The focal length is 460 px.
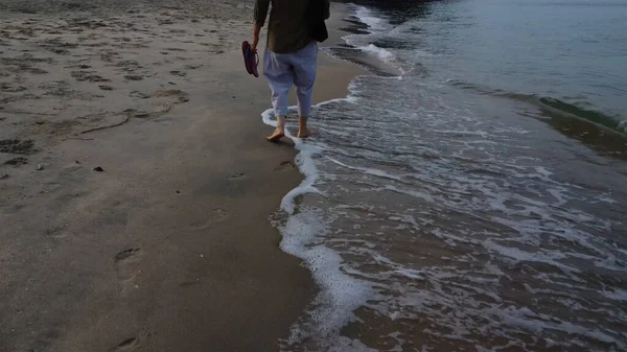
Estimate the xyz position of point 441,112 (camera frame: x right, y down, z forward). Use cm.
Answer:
(167, -83, 602)

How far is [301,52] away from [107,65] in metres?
3.14

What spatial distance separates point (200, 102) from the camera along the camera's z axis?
5227mm

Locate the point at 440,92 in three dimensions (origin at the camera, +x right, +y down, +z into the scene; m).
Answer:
(2.01, -1.32, 7.28)

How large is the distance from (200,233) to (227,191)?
61 centimetres

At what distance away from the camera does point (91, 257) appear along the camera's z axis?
241 cm

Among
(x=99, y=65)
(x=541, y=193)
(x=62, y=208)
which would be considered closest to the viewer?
(x=62, y=208)

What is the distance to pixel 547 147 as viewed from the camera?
4891 millimetres

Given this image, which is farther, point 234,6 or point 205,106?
point 234,6

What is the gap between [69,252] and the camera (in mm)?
2430

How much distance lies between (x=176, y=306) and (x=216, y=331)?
261 millimetres

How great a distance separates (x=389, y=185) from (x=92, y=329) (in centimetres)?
236

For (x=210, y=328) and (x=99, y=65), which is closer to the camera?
(x=210, y=328)

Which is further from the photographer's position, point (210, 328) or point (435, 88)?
point (435, 88)

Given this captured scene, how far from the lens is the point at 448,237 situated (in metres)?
2.96

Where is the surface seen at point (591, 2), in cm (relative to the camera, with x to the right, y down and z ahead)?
(1986, -1237, 3284)

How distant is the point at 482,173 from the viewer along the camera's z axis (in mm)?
4035

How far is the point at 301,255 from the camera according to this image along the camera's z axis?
266 cm

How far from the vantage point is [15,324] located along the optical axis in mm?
1932

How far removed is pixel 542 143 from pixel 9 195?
16.1 ft

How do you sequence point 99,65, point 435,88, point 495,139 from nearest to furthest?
point 495,139 < point 99,65 < point 435,88

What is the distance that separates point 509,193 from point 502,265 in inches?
45.0

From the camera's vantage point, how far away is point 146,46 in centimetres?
777
